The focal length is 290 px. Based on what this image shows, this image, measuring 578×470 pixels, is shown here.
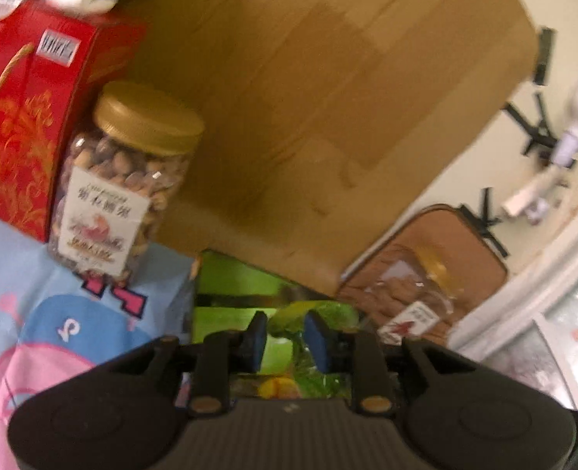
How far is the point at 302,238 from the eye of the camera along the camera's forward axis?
0.395 metres

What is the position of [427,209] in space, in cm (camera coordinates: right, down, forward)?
(19.3, -3.8, 37.0)

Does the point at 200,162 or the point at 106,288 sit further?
the point at 200,162

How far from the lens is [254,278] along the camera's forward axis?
0.767 feet

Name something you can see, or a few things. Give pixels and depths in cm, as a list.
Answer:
- wooden board [323, 120]: 29.3 cm

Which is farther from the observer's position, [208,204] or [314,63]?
[208,204]

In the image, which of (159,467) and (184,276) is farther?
(184,276)

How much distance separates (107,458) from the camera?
0.113 feet

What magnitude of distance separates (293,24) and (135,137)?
18.6cm

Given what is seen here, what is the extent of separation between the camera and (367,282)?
1.402 ft

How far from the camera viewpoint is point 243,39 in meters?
0.230

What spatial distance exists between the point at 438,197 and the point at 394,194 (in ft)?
0.245

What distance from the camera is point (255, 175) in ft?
1.077

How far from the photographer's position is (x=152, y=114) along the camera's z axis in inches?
6.48

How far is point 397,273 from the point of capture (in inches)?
14.94

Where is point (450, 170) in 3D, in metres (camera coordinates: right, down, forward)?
(0.220, -0.091, 0.345)

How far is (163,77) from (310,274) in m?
0.329

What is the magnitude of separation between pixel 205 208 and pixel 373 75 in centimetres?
24.6
